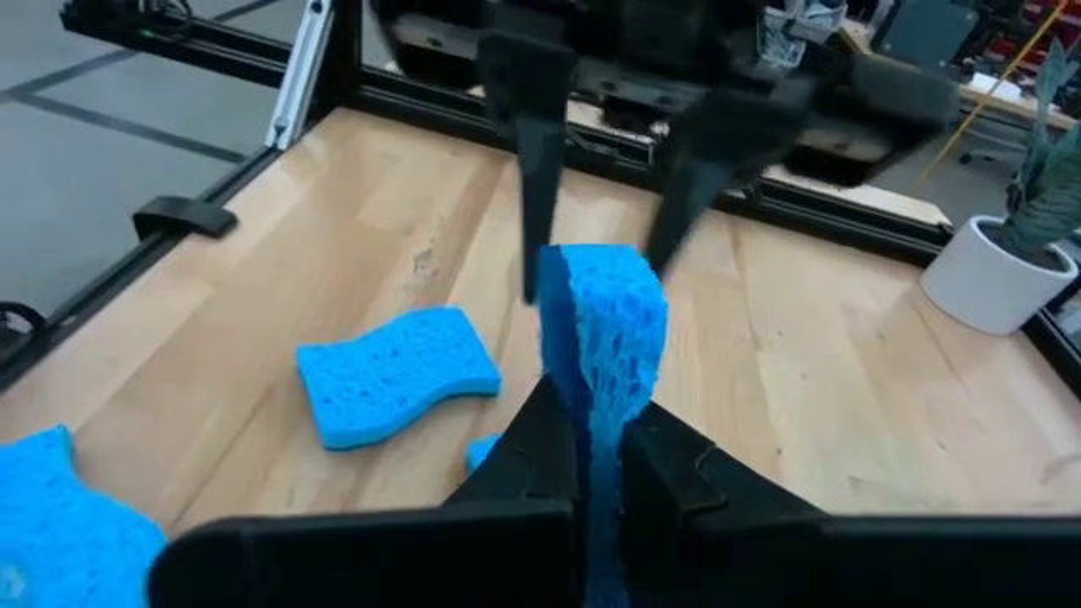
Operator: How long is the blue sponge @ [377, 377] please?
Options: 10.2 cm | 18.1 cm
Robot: 10.2 cm
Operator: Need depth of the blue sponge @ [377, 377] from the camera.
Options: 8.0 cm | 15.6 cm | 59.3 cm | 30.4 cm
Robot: 30.4 cm
